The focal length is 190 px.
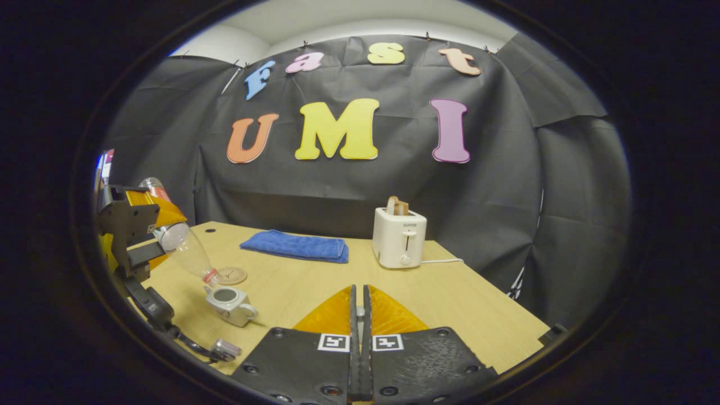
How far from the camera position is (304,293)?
0.33 meters

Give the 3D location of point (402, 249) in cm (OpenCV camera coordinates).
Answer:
(11.3, 12.9, 46.4)

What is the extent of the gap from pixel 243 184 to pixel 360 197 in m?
0.57

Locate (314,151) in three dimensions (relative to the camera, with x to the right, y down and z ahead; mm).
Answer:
(-185, -256, 689)

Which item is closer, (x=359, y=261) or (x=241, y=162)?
(x=359, y=261)

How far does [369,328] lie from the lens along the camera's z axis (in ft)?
0.27

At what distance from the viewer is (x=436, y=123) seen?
0.58 m

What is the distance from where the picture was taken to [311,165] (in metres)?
0.70

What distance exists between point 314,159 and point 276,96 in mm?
510

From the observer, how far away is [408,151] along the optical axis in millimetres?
621

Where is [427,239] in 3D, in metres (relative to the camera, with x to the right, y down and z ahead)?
(0.280, 0.152, 0.704)

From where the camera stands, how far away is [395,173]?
646 millimetres

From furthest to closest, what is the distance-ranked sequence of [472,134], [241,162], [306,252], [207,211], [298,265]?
[207,211] → [241,162] → [472,134] → [306,252] → [298,265]

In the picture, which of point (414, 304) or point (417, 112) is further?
point (417, 112)

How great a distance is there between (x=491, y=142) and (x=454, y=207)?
350 millimetres

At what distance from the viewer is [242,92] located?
2.369ft

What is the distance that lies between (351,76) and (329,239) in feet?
2.71

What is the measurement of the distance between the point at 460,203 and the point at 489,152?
0.893 feet

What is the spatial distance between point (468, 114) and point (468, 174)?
285 mm

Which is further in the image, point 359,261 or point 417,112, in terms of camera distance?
point 417,112

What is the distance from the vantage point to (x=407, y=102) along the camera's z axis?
603 mm

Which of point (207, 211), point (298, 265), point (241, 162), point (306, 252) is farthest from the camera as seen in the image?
point (207, 211)

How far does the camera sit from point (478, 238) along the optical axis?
2.006ft
